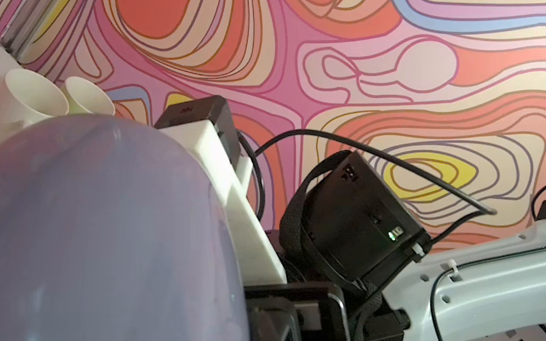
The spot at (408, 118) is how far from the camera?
67.0 centimeters.
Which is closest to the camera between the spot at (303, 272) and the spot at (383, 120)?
The spot at (303, 272).
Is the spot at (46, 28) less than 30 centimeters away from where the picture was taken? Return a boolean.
False
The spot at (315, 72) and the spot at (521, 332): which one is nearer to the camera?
The spot at (521, 332).
